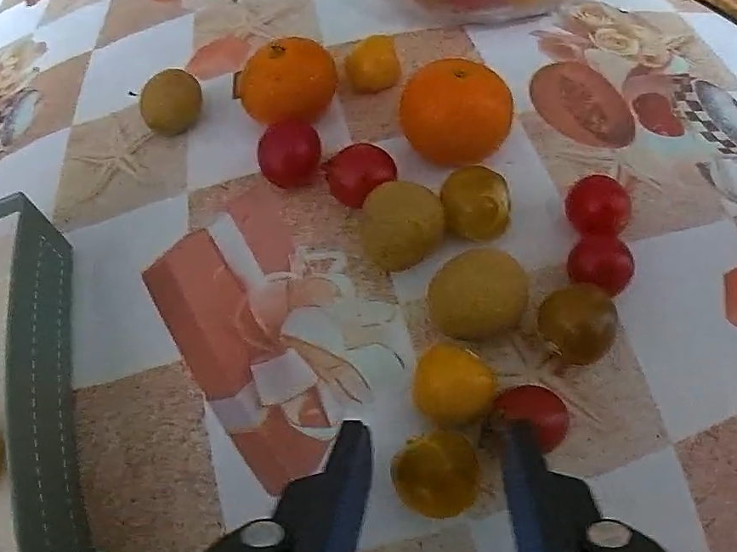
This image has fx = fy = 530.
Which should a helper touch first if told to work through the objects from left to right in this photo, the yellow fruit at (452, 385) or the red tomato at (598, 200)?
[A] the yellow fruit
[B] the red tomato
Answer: A
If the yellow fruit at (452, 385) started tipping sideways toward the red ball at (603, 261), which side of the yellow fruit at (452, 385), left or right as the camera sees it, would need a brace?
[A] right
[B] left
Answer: A
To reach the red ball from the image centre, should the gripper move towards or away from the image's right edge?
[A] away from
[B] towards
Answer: B
